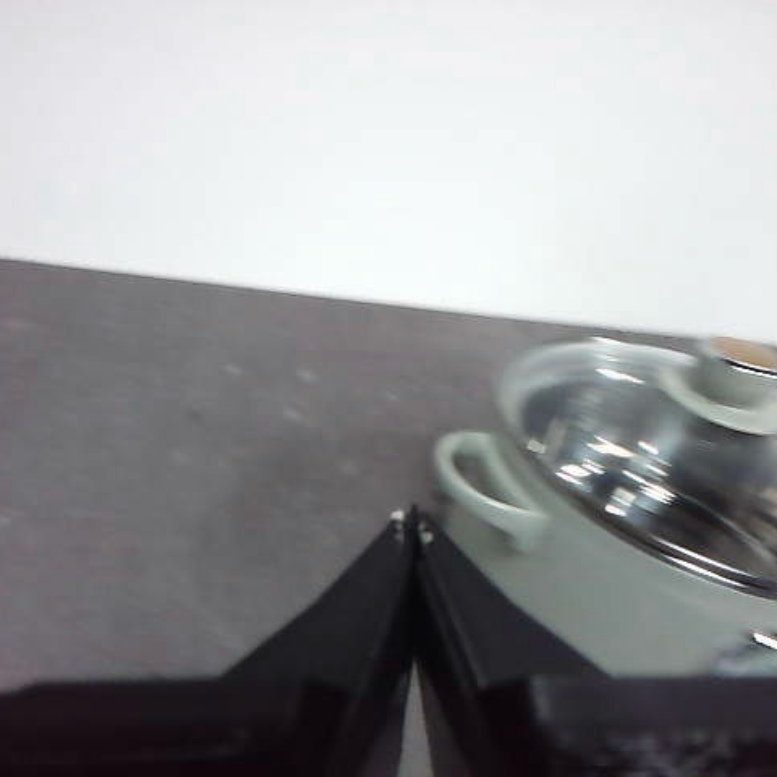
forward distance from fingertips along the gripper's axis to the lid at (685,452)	26.8 centimeters
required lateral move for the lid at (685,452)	right
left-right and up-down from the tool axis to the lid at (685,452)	right 15.7 centimeters, then down 11.0 centimeters
